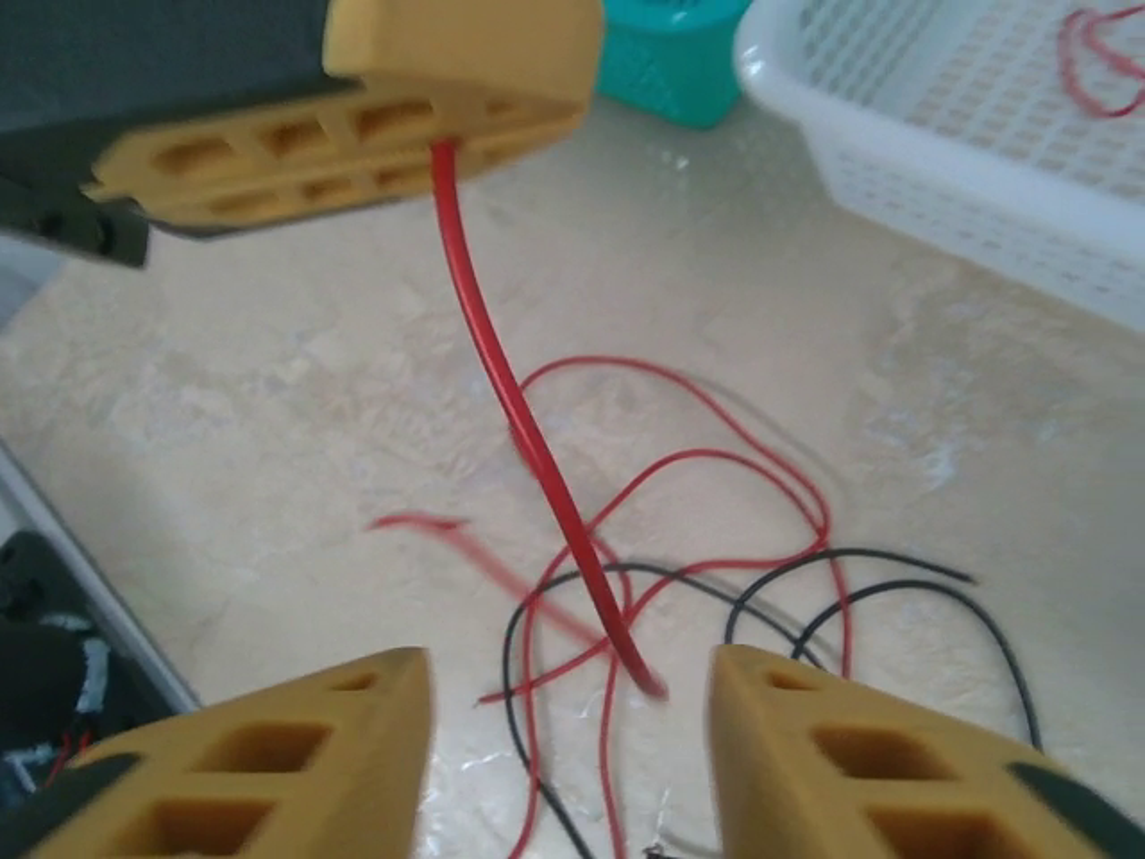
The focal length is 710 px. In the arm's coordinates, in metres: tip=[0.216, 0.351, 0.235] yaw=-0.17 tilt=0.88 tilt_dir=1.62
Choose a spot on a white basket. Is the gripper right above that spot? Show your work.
White basket: at (963, 106)
Where the gripper would land: (714, 702)
Offset right in the image ≈ 0.144 m
Offset up in the image ≈ 0.269 m
Image right, in the arm's axes = (cos(yaw), sin(yaw)) = (cos(-0.17), sin(-0.17)) = (0.986, -0.169)
Image up, in the arm's axes = (-sin(yaw), cos(yaw)) = (0.169, 0.986)
Move = offset right × image right + offset up × image up = 0.144 × (0.986, -0.169) + 0.269 × (0.169, 0.986) = (0.187, 0.241) m
Target = tip + move = (0.216, 0.351) + (0.187, 0.241) = (0.403, 0.592) m
Distance to move = √(0.187² + 0.241²) = 0.305 m
Lined up (within 0.02 m)? 0.305 ≥ 0.02, so no
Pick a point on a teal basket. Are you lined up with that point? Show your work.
Teal basket: at (666, 61)
Where the gripper would land: (714, 702)
Offset right in the image ≈ 0.007 m, after correcting for the viewing angle (in raw pixels, the point is left of the landing spot)
Offset up in the image ≈ 0.267 m
Image right, in the arm's axes = (cos(yaw), sin(yaw)) = (cos(-0.17), sin(-0.17)) = (0.986, -0.169)
Image up, in the arm's axes = (-sin(yaw), cos(yaw)) = (0.169, 0.986)
Move = offset right × image right + offset up × image up = 0.007 × (0.986, -0.169) + 0.267 × (0.169, 0.986) = (0.052, 0.262) m
Target = tip + move = (0.216, 0.351) + (0.052, 0.262) = (0.268, 0.613) m
Distance to move = √(0.052² + 0.262²) = 0.267 m
Lined up (within 0.02 m)? 0.267 ≥ 0.02, so no
